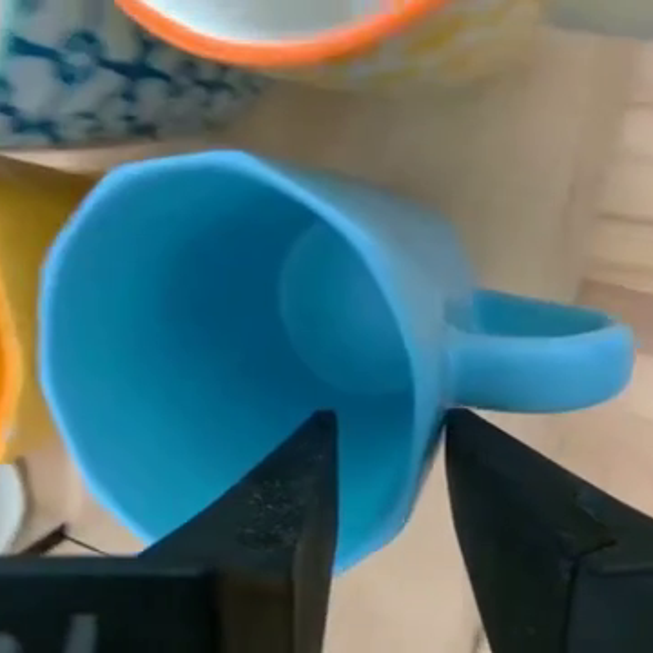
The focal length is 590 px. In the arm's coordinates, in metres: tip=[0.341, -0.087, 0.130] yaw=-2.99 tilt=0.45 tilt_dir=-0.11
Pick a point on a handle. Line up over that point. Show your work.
Handle: at (537, 356)
Where the gripper would land: (517, 299)
Error right in the picture: about 0.022 m
Error up in the picture: about 0.013 m (measured parallel to the ground, though from here the point appears below the landing spot)
Picture right, in the arm's axes = (cos(yaw), sin(yaw)) = (cos(-2.99), sin(-2.99)) = (-0.989, -0.151)
Picture up, in the arm's axes = (-sin(yaw), cos(yaw)) = (0.151, -0.989)
Move = error right * picture right + error up * picture up = 0.022 * (-0.989, -0.151) + 0.013 * (0.151, -0.989) = (-0.020, -0.016) m
Target = tip + move = (0.341, -0.087) + (-0.020, -0.016) = (0.321, -0.103) m
Distance to move = sqrt((-0.020)^2 + (-0.016)^2) = 0.026 m
Lined up before moving (within 0.02 m)? 0.026 >= 0.02, so no
